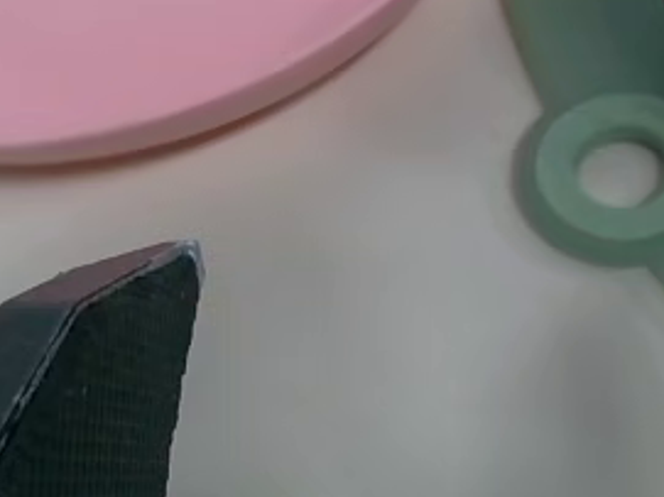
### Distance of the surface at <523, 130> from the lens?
The depth is 197 mm.

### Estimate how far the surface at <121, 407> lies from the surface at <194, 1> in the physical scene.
Looks like 169 mm.

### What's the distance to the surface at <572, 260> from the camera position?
It's 178 mm away.

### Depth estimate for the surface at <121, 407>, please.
83 mm or so.

